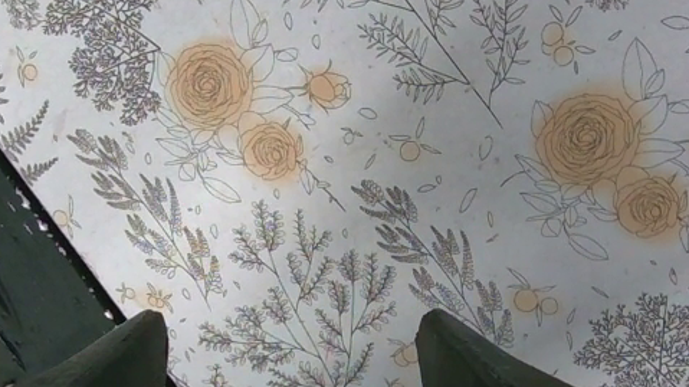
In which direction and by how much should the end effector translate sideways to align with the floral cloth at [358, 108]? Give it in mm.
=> 30 mm to the right
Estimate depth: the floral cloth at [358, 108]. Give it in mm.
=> 283 mm
